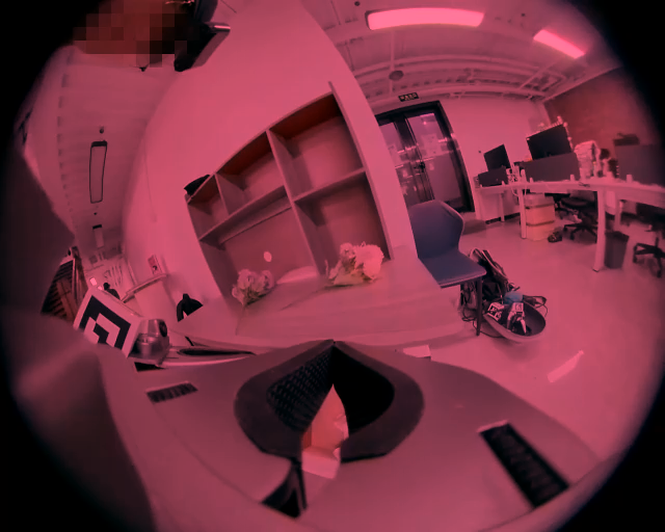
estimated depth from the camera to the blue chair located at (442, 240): 39.5 in
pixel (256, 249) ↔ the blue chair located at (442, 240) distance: 48.6 in
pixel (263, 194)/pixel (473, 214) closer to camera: pixel (263, 194)
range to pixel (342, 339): 8.8 in
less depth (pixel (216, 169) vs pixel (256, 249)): pixel (216, 169)
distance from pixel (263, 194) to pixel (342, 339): 21.2 in
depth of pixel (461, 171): 91.6 in
